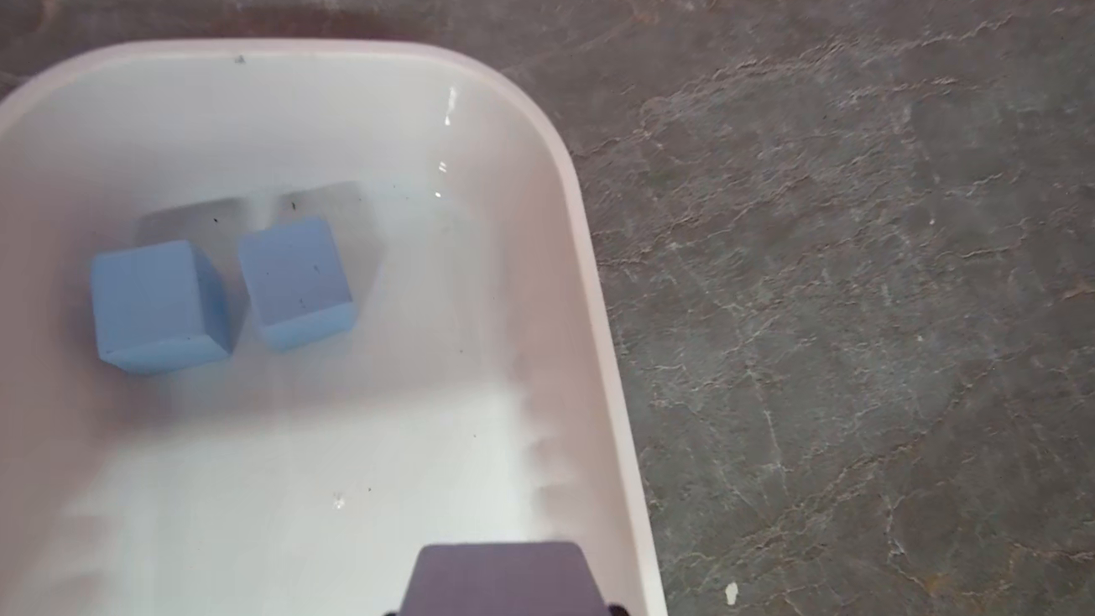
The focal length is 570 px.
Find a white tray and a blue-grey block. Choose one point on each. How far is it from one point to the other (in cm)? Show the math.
White tray: pixel (168, 536), depth ≈ 18.1 cm
Blue-grey block: pixel (291, 267), depth ≈ 18.0 cm
Gap in the image plane ≈ 9.0 cm
Depth gap = 18.1 − 18.0 = 0.1 cm
Total distance = √(gap in the image plane² + depth gap²) = √(9.0² + 0.1²) = 9.0 cm
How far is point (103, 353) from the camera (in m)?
0.17
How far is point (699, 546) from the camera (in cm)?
22.0
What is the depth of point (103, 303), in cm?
16.7
